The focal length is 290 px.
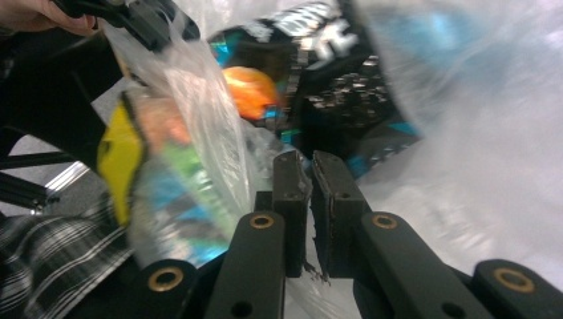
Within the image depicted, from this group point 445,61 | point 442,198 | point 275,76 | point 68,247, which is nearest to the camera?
point 275,76

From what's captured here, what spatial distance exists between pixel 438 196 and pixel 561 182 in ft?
0.200

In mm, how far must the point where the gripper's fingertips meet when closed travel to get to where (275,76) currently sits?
63

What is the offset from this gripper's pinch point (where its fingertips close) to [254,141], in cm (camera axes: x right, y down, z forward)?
(-2.1, -1.7, 2.3)

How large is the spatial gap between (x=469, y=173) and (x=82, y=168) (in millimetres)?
1539

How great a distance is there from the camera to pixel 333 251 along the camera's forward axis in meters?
0.077

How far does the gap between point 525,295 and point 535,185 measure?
0.152 meters

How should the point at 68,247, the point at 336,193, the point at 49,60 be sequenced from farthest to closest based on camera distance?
the point at 49,60
the point at 68,247
the point at 336,193

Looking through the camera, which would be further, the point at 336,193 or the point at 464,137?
the point at 464,137

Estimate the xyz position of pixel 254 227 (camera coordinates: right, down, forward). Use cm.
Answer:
(-0.6, 1.6, 6.9)

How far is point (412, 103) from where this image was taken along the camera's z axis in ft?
0.680

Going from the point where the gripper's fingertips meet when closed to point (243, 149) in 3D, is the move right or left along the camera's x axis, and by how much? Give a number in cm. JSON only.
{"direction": "left", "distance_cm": 2.6}

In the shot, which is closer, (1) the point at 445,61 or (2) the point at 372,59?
(2) the point at 372,59

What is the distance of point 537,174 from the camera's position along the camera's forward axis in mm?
165

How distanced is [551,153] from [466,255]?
7.8 centimetres

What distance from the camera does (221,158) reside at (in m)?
0.132

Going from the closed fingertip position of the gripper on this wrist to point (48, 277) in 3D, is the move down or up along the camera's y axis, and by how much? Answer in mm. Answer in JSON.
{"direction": "down", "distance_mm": 94}

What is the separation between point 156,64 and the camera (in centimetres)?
16.5

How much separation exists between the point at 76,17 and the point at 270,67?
12.5 cm

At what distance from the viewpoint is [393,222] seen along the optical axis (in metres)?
0.070

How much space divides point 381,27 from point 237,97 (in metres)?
0.147

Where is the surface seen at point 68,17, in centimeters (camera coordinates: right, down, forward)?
(-13.3, -9.0, 18.0)

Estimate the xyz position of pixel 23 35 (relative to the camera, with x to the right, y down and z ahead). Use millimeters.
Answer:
(-280, -136, 313)

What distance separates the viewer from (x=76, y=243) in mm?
276

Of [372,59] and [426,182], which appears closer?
[372,59]

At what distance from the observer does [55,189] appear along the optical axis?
4.312 feet

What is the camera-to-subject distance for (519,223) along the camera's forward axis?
160 millimetres
